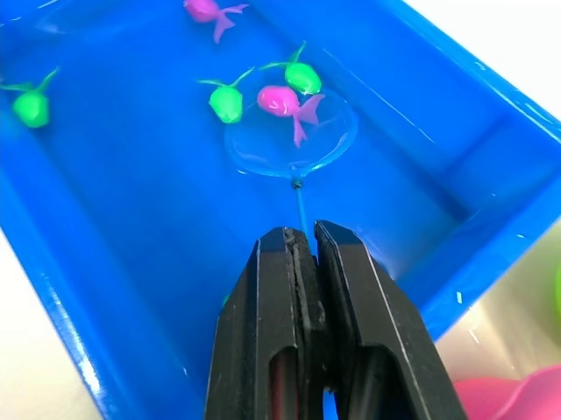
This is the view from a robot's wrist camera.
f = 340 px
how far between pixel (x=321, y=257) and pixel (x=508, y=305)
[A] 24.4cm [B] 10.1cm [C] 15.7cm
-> C
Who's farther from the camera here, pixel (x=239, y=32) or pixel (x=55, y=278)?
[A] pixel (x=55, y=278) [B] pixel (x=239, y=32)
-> B
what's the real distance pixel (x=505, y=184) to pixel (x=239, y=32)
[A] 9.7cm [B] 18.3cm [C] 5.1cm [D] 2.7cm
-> B
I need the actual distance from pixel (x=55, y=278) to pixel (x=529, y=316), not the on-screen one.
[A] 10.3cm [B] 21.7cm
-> B
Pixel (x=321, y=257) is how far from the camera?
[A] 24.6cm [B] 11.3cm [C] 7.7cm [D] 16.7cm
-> C
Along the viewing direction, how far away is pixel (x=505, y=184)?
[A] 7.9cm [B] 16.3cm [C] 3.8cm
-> B
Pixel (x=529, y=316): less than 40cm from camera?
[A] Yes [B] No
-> A
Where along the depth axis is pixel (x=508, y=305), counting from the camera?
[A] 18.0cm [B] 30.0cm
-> A
